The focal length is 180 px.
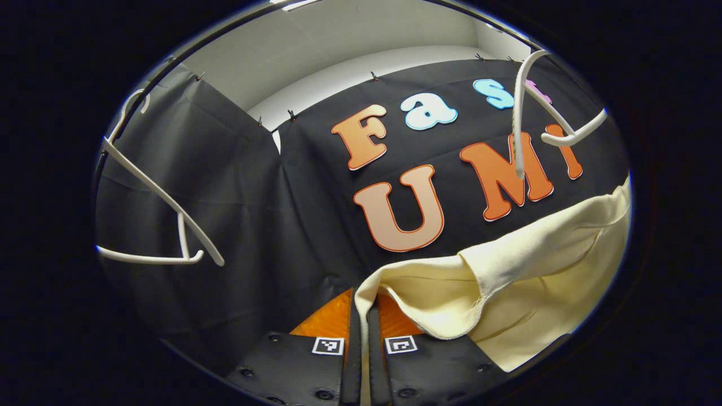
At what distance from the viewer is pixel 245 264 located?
434 mm

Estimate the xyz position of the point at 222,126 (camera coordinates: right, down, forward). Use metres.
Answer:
(-0.529, -0.346, 0.473)

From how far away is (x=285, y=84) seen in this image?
142.7 centimetres

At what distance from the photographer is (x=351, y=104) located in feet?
2.613

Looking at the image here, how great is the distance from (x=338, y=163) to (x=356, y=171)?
10.7 centimetres

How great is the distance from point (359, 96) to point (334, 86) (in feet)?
2.598

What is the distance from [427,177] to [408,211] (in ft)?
0.524

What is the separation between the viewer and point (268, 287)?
459 millimetres

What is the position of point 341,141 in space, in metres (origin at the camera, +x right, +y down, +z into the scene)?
(-0.089, -0.339, 0.786)

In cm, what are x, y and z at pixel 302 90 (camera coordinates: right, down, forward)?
(-58.7, -130.8, 138.9)

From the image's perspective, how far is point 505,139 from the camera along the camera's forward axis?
487mm

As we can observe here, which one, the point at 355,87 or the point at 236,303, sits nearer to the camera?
the point at 236,303

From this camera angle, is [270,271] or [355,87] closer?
[270,271]

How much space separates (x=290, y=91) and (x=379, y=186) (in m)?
1.664

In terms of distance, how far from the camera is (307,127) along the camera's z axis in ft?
2.908

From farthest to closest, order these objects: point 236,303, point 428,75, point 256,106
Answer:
point 256,106
point 428,75
point 236,303

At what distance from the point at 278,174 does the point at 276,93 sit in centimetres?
148.6

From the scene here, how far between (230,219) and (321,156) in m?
0.540

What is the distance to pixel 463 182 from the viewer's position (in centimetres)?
55.7

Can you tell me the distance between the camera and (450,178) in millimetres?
580

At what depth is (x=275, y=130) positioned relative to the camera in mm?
973

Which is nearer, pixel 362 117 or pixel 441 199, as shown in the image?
pixel 441 199

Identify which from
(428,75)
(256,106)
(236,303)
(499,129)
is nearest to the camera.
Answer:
(236,303)
